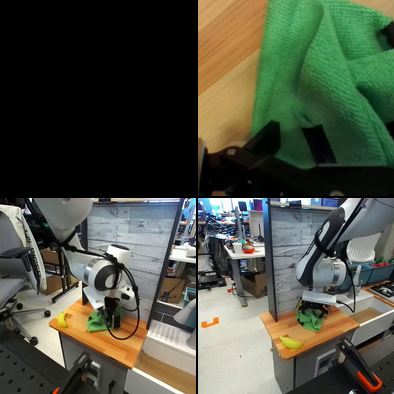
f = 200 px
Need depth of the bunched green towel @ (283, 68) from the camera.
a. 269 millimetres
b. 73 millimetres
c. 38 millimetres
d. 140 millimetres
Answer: d.
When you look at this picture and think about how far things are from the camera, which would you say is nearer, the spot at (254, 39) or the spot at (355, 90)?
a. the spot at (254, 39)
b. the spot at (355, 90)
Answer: b.
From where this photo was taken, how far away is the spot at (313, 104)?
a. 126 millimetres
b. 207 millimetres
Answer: a.
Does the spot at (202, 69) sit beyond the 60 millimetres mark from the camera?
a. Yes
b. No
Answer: a.
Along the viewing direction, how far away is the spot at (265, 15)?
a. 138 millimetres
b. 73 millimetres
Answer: a.
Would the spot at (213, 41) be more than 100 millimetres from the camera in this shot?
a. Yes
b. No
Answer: a.
